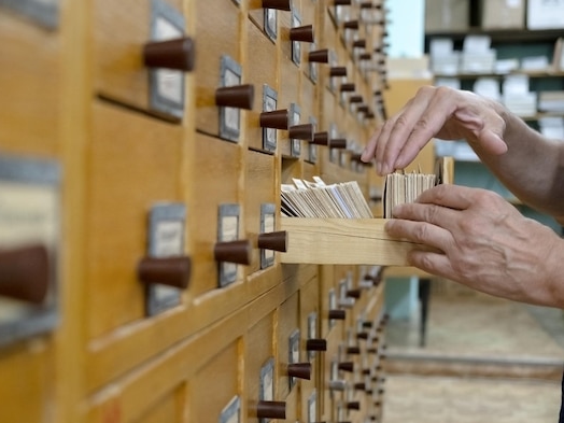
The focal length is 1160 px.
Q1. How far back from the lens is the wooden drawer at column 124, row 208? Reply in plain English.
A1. Seen from the camera, the wooden drawer at column 124, row 208 lies at a depth of 0.607m.

